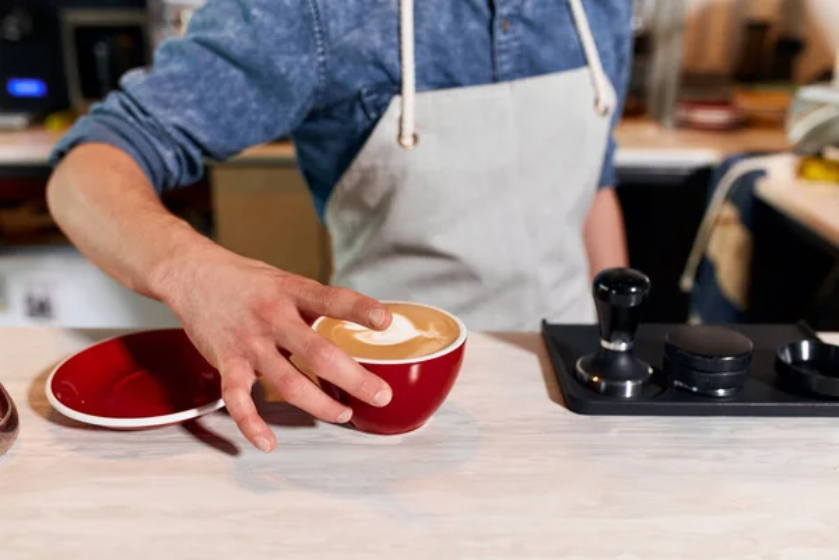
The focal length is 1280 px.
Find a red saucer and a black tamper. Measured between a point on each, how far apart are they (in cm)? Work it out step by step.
Red saucer: at (136, 382), depth ≈ 95.5 cm
Black tamper: at (617, 335), depth ≈ 95.9 cm
Difference across the image ≈ 36.0 cm
Depth difference = 95.9 - 95.5 = 0.4 cm
Distance = √(difference across the image² + depth difference²) = √(36.0² + 0.4²) = 36.0 cm
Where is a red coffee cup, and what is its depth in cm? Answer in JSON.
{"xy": [406, 387], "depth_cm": 86.3}
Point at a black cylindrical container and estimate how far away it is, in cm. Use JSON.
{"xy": [708, 359], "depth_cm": 94.4}
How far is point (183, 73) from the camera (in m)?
1.12
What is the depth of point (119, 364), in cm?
97.6
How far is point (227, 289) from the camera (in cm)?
89.6
